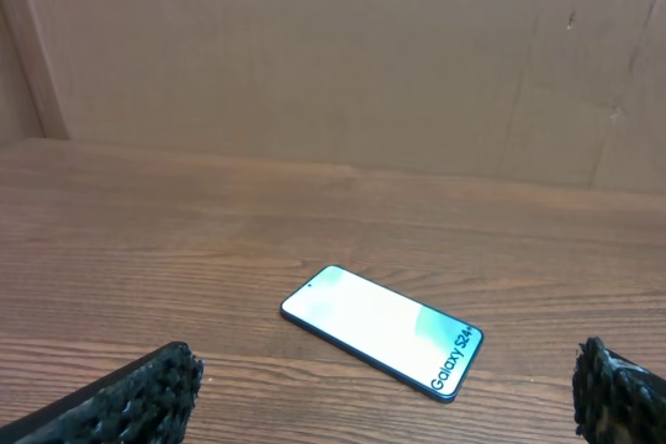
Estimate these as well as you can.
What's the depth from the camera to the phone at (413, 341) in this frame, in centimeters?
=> 30.9 centimeters.
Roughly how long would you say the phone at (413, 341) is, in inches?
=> 6.1 inches.
